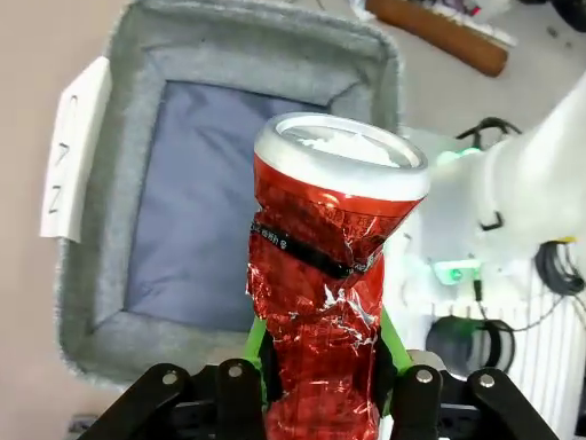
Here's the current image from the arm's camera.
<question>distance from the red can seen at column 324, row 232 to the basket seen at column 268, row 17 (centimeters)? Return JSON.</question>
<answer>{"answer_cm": 26}</answer>
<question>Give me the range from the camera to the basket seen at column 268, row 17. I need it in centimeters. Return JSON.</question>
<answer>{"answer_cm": 30}</answer>
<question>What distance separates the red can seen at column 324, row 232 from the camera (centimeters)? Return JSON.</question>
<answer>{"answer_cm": 11}</answer>
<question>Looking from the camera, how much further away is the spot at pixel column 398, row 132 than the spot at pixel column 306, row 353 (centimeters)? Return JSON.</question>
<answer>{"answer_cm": 18}</answer>
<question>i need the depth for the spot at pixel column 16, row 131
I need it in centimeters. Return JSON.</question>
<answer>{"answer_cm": 33}</answer>
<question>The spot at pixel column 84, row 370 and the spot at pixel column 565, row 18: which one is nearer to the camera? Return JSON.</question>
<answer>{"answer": "spot at pixel column 84, row 370"}</answer>
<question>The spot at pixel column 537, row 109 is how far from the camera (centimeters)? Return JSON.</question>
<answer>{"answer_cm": 161}</answer>
